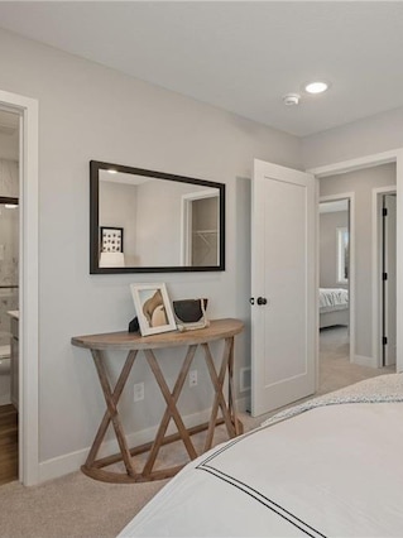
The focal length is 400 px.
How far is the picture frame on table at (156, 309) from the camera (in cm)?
252.1
